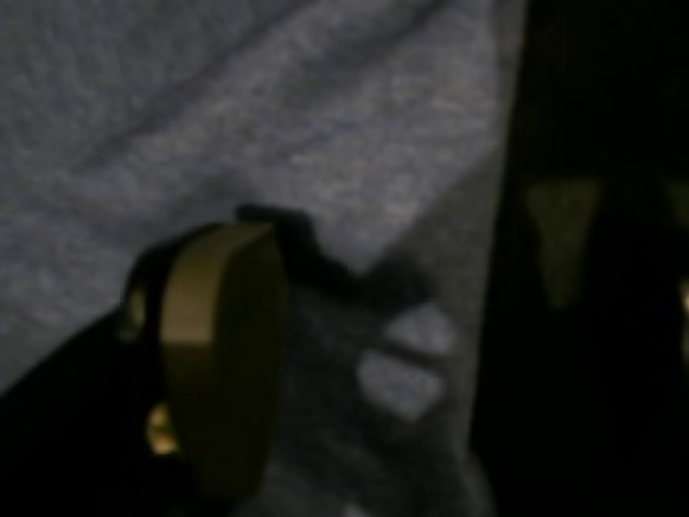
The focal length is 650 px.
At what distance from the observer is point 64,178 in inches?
4.68

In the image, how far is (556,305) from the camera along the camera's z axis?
104 mm

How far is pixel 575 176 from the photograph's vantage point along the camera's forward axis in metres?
0.11

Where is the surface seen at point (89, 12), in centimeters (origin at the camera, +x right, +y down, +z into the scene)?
(-4.2, -4.1, 11.5)

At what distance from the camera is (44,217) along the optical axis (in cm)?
12.0

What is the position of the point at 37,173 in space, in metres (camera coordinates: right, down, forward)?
(-0.053, -0.015, 0.121)

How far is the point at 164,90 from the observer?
11.3cm

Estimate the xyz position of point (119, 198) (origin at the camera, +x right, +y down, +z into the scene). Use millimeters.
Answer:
(-37, -10, 115)

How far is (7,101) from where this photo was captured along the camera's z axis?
0.12 m

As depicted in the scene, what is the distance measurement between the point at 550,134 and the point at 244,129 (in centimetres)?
5.0

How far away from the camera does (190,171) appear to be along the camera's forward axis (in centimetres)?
11.0

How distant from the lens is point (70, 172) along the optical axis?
119 mm

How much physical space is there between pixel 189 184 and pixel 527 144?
5.6 centimetres

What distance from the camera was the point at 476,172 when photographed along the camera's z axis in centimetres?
9.5
